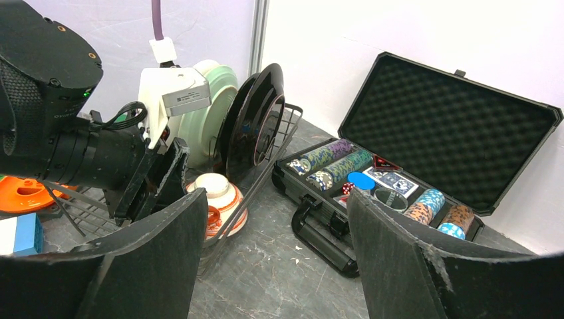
Q1. Is the white-and-blue block at (20, 228) lost if only the right half of the frame is kept?
1. yes
2. no
A1. 1.

Q2. If you swept your gaze across the photo from one side edge to the other, which edge, left or right, should you start from to reach the white-and-blue block at (20, 228) as late as possible?
1. left
2. right
A2. 2.

